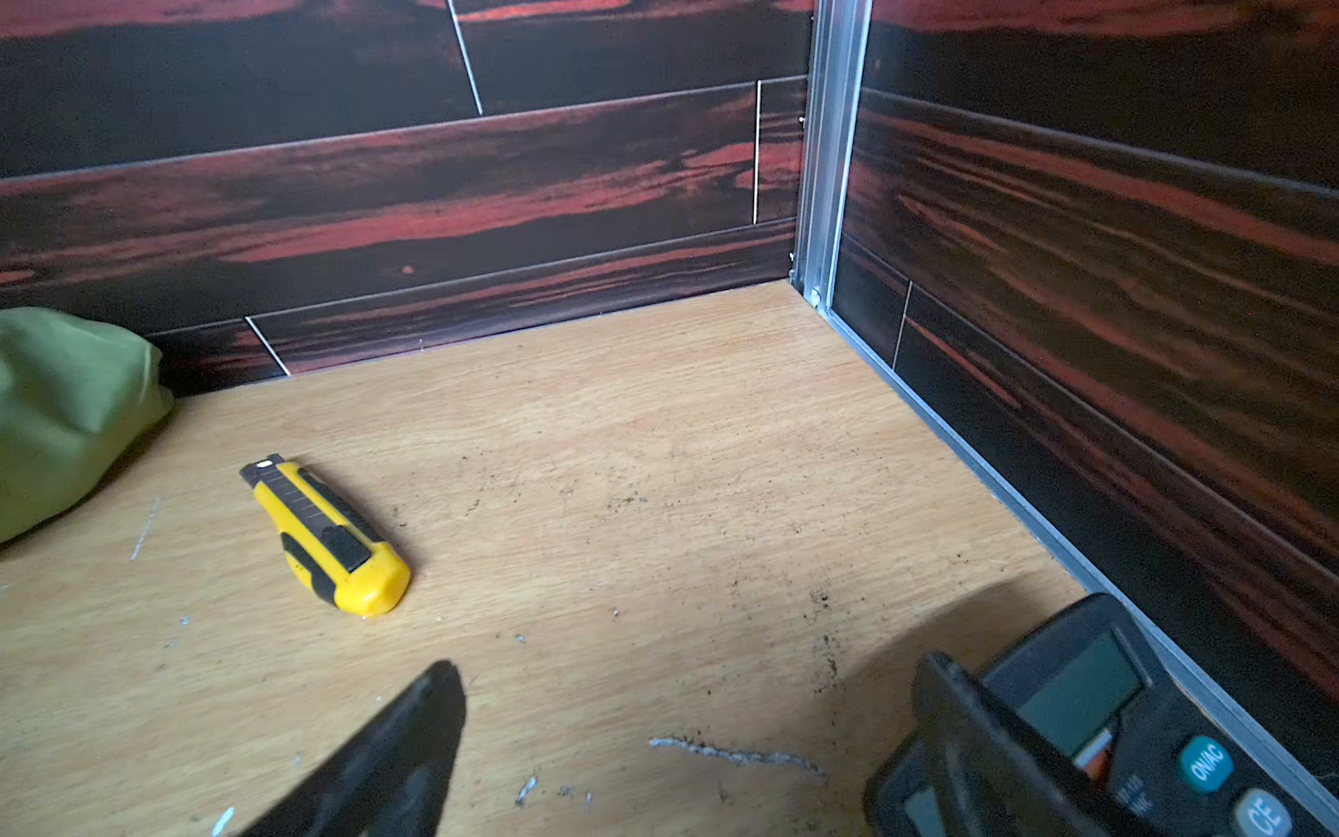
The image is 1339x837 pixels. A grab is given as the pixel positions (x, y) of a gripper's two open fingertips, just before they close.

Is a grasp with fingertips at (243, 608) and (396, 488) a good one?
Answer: Yes

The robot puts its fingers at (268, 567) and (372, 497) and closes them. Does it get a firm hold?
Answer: Yes

